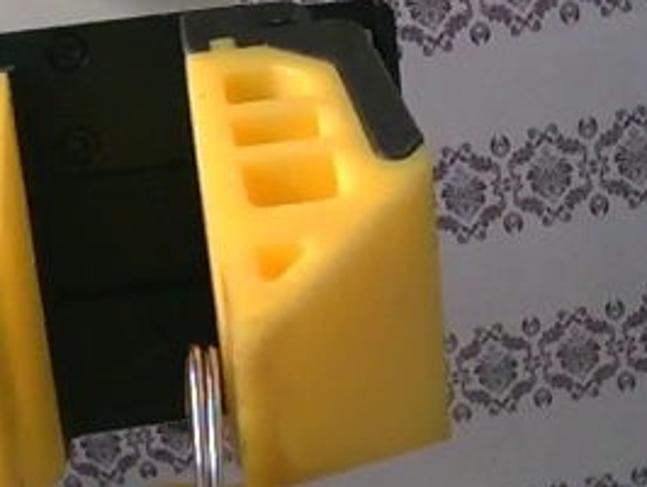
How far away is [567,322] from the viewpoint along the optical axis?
71.2 cm

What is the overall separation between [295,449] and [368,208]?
0.025 m

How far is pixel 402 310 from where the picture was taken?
0.329 ft

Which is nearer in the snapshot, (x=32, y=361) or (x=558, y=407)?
(x=32, y=361)

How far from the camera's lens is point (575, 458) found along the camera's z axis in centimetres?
74.3

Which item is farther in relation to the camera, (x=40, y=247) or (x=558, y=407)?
(x=558, y=407)

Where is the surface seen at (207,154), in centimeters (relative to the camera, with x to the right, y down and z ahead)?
(-1.3, -1.0, 10.8)

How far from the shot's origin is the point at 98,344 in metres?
0.156

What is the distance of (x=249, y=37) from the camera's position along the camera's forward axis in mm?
137

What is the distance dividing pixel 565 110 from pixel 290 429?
24.10 inches

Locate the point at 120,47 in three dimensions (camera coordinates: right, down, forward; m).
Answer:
(-0.032, -0.031, 0.146)

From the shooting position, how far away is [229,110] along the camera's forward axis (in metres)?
0.117

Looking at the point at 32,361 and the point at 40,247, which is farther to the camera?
the point at 40,247

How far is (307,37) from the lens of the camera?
13.6cm

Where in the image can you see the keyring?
(203, 463)

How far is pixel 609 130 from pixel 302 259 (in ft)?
2.025

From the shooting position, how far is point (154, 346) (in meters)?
0.158

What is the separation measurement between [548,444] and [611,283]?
12.9 centimetres
